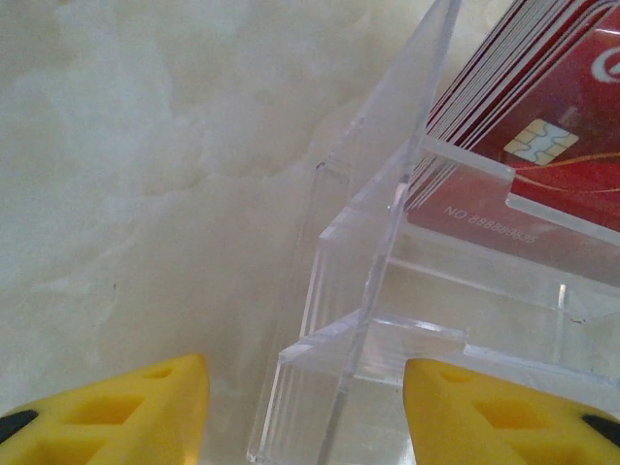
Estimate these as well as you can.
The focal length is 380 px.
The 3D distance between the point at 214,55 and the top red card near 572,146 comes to 10.0 centimetres.
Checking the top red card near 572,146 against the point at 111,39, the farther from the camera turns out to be the point at 111,39.
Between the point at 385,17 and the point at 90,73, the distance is 10.1 centimetres.
